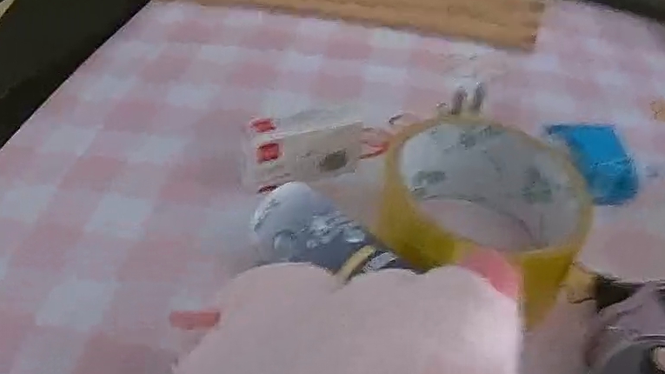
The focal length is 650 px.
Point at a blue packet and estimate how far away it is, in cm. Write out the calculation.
Location: (597, 161)
Opposite edges: (576, 124), (630, 199)
Size in pixels = √((630 - 576)² + (199 - 124)²) = 92 px
Actual size ≈ 4.8 cm
Depth = focal length × actual size / size in pixels = 650 × 4.8 / 92 = 33.9 cm
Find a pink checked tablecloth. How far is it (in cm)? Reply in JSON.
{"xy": [131, 156], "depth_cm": 30.5}
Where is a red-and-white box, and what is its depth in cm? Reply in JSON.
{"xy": [301, 150], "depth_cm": 29.1}
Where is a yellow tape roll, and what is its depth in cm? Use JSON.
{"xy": [484, 210], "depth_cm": 30.6}
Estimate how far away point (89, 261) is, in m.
0.25
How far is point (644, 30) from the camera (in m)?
0.52
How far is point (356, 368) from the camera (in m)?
0.14
